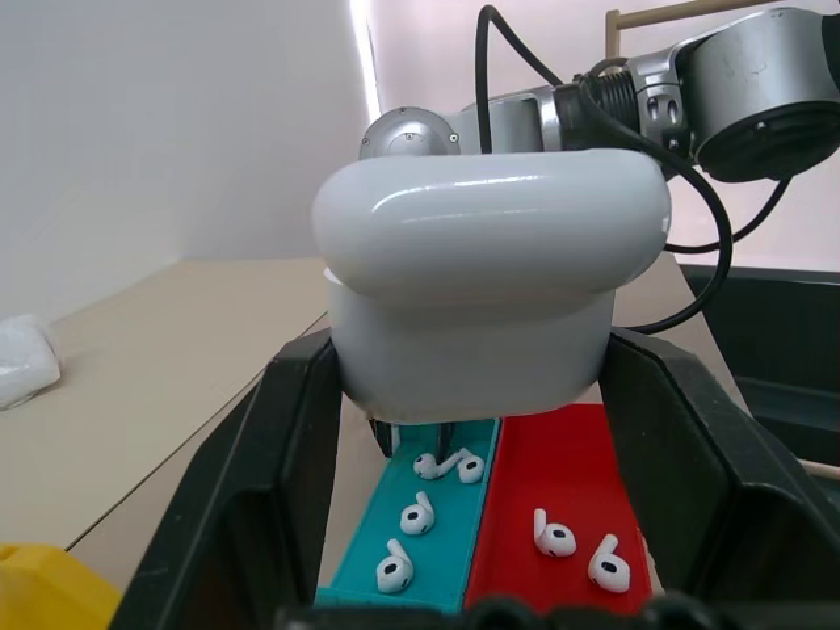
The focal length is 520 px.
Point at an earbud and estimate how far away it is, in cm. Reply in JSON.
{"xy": [553, 537], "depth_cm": 23.8}
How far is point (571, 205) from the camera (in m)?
0.07
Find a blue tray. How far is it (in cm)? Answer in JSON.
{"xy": [441, 551], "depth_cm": 24.4}
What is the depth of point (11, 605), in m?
0.19
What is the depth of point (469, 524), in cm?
25.8
